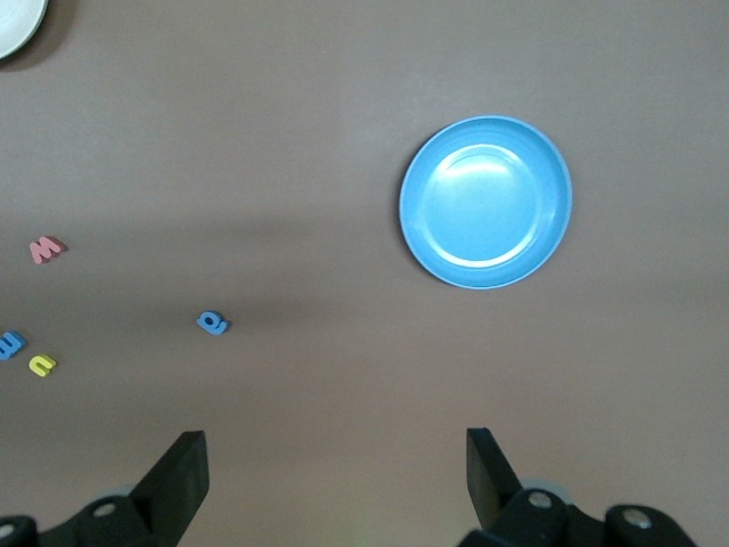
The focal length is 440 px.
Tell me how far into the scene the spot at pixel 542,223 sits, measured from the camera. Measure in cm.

52.1 cm

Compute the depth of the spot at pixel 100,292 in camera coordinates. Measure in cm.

53.7 cm

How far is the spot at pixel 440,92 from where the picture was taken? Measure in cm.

49.4 cm

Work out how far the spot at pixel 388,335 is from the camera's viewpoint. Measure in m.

0.560 m

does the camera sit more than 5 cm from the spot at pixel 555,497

yes

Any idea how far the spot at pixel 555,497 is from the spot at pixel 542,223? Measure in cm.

46.2 cm

